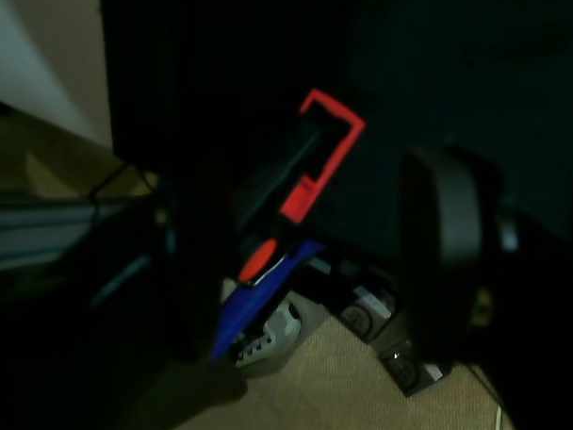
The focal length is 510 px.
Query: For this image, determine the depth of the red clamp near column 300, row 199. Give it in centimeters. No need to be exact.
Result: 22 cm
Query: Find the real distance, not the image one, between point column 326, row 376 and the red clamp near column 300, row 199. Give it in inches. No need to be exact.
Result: 35 in
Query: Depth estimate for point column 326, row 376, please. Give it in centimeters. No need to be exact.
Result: 104 cm
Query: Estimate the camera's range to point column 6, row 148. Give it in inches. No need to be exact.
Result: 56 in
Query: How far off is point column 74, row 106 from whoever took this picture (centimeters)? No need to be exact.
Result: 29 cm
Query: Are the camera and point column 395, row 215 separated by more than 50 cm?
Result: no
